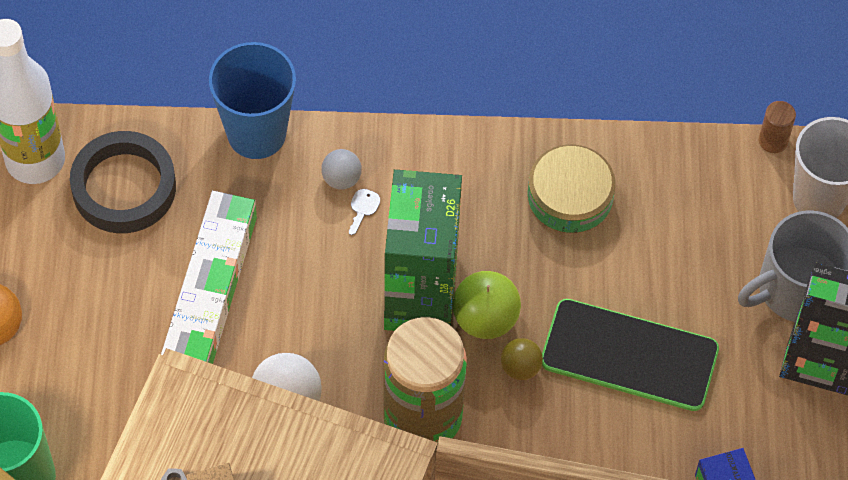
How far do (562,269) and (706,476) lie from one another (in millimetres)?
266

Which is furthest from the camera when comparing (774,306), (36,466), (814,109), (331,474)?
(814,109)

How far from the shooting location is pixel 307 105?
3.360m

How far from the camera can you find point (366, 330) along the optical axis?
242.9cm

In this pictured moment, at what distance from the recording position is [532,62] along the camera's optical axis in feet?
11.145

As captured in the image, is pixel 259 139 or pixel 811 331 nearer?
pixel 811 331

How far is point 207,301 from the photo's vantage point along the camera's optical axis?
7.867 feet

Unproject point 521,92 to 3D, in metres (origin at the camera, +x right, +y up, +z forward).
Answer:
(0.130, 0.197, 3.375)

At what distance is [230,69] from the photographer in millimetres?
2472

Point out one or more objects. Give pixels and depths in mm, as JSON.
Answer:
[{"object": "ball", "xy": [521, 359], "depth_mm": 2376}, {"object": "bottle", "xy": [26, 112], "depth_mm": 2379}]

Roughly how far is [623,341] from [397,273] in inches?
9.70

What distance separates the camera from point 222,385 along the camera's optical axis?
2169 millimetres

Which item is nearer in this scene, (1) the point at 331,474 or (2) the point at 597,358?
(1) the point at 331,474

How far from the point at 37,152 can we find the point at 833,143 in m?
0.775

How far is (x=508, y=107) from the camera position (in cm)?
336.4

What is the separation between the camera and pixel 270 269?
8.065 ft

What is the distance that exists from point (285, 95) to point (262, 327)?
235 millimetres

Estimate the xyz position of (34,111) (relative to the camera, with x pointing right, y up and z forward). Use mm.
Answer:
(-368, 121, 2384)
